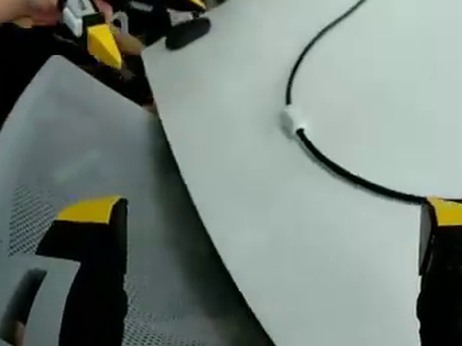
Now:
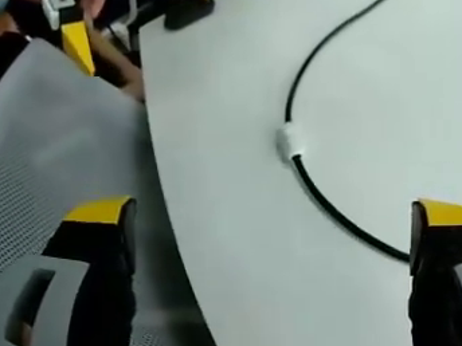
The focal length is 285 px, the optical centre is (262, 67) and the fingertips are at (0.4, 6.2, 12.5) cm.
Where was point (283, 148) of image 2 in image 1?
[288, 127]
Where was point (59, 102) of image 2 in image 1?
[80, 114]
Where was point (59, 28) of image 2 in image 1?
[84, 33]
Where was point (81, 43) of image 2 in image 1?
[108, 42]
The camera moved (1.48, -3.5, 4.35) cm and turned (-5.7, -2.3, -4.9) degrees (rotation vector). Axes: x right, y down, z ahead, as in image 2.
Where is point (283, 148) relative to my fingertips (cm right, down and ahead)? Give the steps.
Match in image 1: (288, 127)
Lens distortion: small
With the camera's turn undone = (288, 127) rotated by (5.7, 2.3, 4.9) degrees = (295, 101)
Parallax in y = 101 - 148 = -47 px
Pixels from centre = 101 - 67 = 34 px
Depth = (focal length × move down - pixels from centre × move ahead) / parallax = (285 × (-3.5) - 34 × 4.35) / (-47) = (-997.5 - 147.9) / (-47) = -1145.4 / (-47) = 24.4 cm
Right of the camera ≈ 1.8 cm
Down from the camera ≈ 7.2 cm
Offset = (right, down, depth) - fingertips = (1.8, 7.2, 24.4) - (0.4, 6.2, 12.5) = (1.4, 1.0, 11.9) cm
Would the fingertips close on that exact spot? no
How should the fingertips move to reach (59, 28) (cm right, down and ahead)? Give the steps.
Match in image 1: (84, 33)
Lens distortion: too large to triangulate
Depth ≈ 17.8 cm
Right of the camera ≈ -15.7 cm
Down from the camera ≈ -3.0 cm
Offset = (right, down, depth) - fingertips = (-15.7, -3.0, 17.8) - (0.4, 6.2, 12.5) = (-16.1, -9.2, 5.3) cm
Would the fingertips close on that exact spot? no
